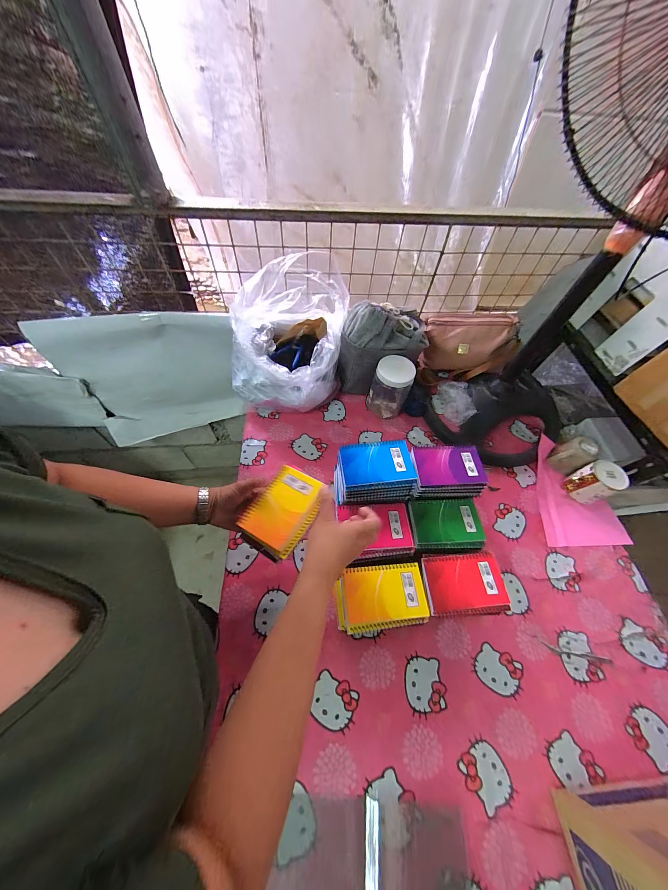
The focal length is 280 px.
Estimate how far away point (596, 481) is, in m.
0.659
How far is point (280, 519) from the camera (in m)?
0.456
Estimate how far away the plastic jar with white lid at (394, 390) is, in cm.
77.9
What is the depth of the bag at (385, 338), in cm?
77.6
